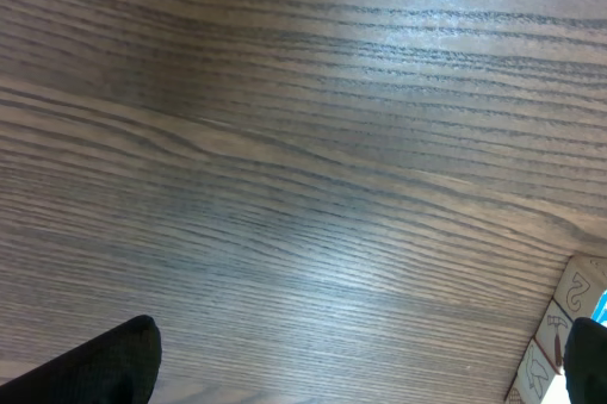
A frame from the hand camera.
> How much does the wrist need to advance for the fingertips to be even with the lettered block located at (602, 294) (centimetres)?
8.1
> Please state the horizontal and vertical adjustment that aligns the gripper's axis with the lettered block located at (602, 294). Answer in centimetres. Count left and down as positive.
(-12.3, 5.3)
